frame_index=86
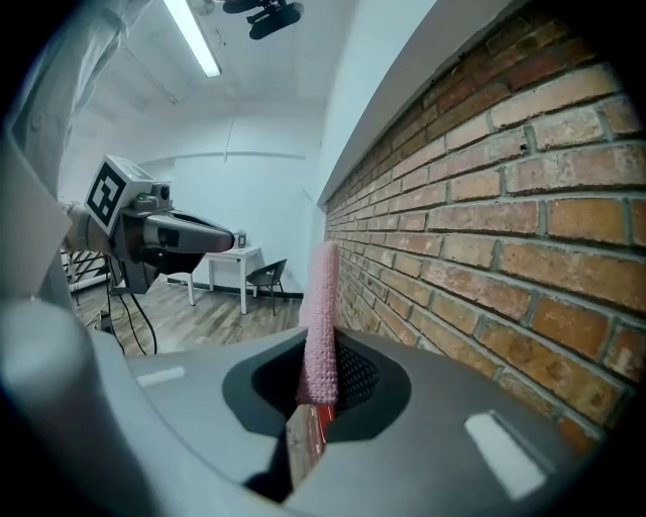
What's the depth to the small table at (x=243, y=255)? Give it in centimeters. 156.5
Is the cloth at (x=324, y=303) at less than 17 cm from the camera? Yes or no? yes
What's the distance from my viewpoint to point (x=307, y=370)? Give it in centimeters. 7.0
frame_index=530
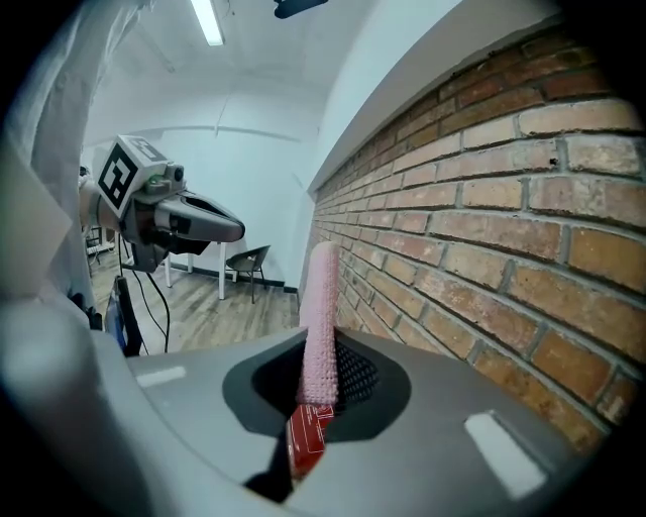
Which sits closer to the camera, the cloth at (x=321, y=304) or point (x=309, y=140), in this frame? cloth at (x=321, y=304)
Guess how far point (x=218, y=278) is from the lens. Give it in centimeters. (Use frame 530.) 200.1
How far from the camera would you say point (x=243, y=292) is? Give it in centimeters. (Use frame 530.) 185.2
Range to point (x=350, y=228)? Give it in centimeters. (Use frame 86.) 91.2
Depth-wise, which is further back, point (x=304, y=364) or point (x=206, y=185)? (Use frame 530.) point (x=206, y=185)
